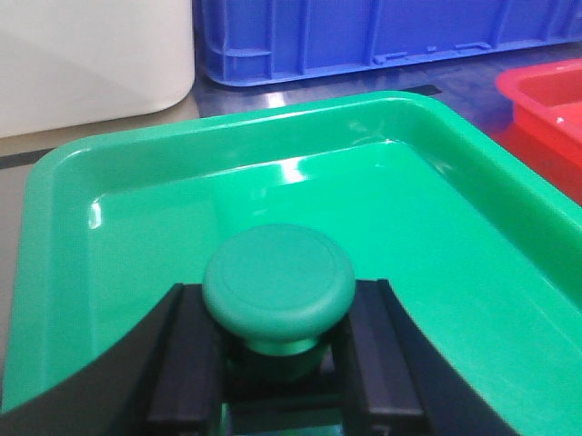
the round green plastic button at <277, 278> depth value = 103 millimetres.
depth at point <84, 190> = 255 millimetres.
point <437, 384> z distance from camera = 78 millimetres.
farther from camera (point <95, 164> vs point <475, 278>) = Point <95, 164>.
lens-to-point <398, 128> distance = 313 millimetres.
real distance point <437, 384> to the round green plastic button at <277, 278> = 40 millimetres.
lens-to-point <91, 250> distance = 232 millimetres.
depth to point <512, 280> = 223 millimetres.
